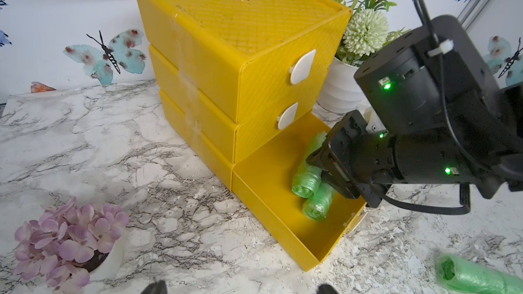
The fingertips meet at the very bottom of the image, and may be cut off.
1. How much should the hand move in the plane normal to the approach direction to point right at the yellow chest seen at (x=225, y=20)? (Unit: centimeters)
1.2 cm left; 10.1 cm up
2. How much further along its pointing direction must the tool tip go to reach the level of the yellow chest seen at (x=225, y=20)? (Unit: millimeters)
~226 mm
